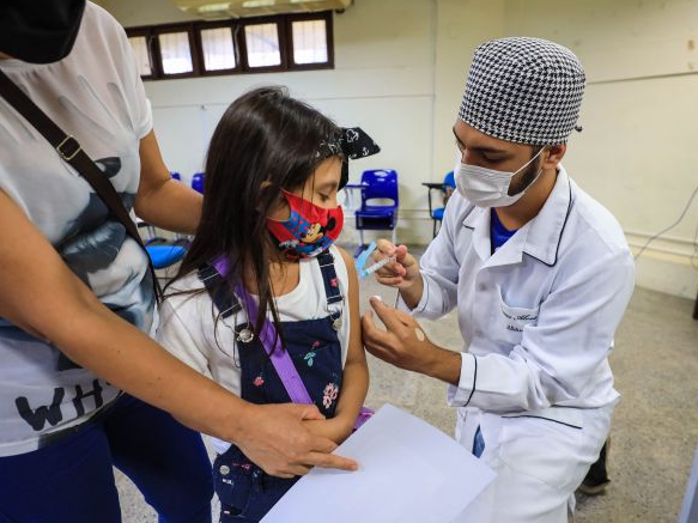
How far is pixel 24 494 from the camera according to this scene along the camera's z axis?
71cm

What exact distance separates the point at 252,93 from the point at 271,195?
223mm

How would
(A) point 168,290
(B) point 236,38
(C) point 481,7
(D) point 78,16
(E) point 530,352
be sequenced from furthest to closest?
(B) point 236,38, (C) point 481,7, (E) point 530,352, (A) point 168,290, (D) point 78,16

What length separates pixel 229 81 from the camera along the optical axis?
17.2 feet

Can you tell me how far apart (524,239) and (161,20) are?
562 cm

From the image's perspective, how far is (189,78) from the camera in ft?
17.6

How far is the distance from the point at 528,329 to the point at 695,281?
10.3 feet

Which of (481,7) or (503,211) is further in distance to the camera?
(481,7)

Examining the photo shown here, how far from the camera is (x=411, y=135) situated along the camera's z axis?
16.1 feet

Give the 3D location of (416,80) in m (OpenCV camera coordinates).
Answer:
(0.72, -1.93, 4.71)

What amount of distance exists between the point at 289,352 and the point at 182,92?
5.40m

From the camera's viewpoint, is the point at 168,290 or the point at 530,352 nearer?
the point at 168,290

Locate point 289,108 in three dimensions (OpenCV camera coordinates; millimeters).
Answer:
(-116, -300, 877)

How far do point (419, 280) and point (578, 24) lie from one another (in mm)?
3708

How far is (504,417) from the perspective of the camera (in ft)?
3.84

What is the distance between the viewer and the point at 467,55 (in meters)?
4.46

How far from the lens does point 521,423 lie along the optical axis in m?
1.13

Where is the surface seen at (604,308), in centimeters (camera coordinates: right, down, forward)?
(61, 11, 104)

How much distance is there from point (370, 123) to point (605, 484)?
4165 mm

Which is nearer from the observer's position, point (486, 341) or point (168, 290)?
point (168, 290)

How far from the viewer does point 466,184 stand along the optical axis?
1167mm

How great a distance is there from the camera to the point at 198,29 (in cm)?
520

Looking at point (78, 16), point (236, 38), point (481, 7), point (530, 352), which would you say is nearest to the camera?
point (78, 16)
